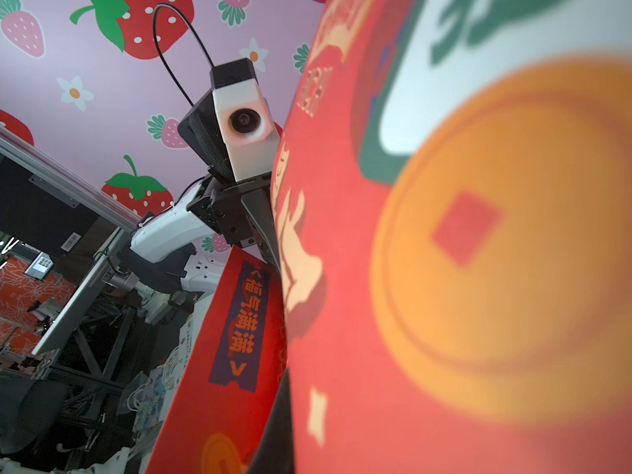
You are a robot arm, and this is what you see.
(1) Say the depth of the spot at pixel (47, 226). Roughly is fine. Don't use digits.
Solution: Sixty-eight centimetres.
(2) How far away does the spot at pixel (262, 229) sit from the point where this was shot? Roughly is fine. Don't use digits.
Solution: Twenty-one centimetres.
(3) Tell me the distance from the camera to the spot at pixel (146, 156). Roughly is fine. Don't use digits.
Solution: Sixty-three centimetres.
